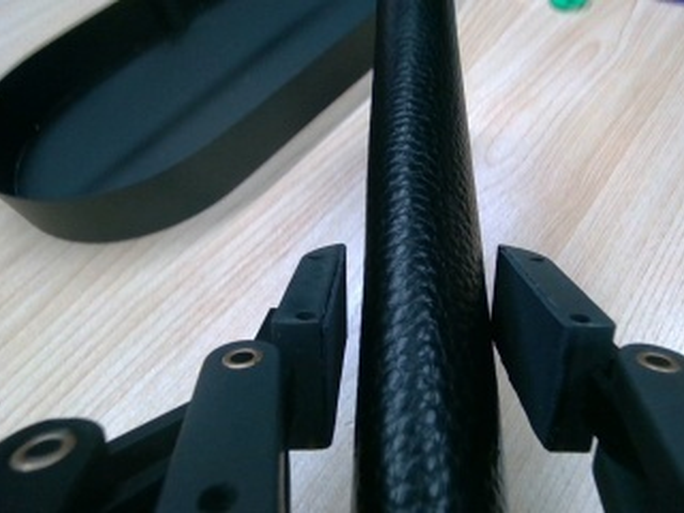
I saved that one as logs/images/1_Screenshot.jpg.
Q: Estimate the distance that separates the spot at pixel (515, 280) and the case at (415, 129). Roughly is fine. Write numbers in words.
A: four centimetres
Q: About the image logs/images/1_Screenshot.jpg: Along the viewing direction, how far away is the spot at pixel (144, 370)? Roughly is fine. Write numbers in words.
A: eighteen centimetres
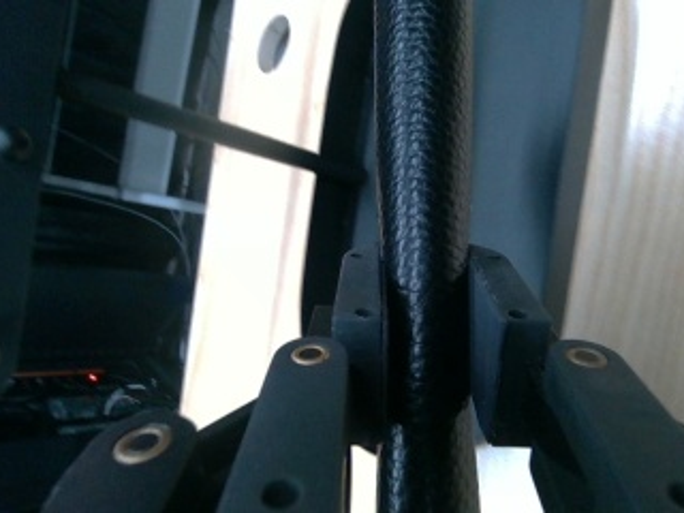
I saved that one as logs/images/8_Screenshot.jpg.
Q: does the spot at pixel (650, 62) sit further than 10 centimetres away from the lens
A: yep
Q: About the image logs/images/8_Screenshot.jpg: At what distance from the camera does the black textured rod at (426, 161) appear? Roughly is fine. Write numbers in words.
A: nine centimetres
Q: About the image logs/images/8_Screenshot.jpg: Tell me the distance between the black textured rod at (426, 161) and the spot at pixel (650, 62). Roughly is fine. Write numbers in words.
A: fifteen centimetres
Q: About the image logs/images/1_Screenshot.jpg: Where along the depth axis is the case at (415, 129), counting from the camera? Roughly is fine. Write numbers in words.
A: eleven centimetres
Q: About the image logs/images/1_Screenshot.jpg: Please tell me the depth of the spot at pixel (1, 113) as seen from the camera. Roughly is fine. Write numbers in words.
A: twenty-six centimetres
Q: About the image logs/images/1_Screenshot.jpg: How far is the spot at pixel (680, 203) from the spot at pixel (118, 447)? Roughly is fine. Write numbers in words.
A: twenty centimetres
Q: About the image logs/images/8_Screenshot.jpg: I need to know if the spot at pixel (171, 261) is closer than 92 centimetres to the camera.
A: nope
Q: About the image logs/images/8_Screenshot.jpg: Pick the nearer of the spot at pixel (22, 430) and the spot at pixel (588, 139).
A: the spot at pixel (588, 139)
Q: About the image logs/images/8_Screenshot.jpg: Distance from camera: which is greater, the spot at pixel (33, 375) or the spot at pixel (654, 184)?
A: the spot at pixel (33, 375)
